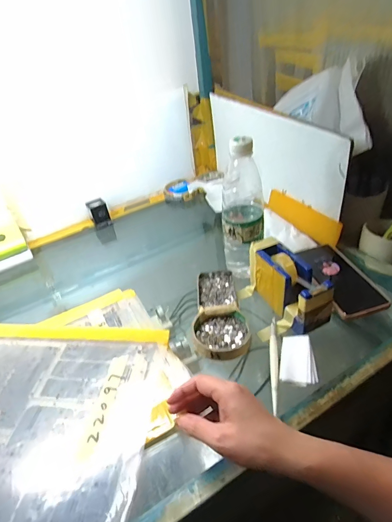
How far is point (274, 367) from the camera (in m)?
0.427
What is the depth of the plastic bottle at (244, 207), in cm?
52.2
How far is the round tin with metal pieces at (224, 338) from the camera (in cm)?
46.9
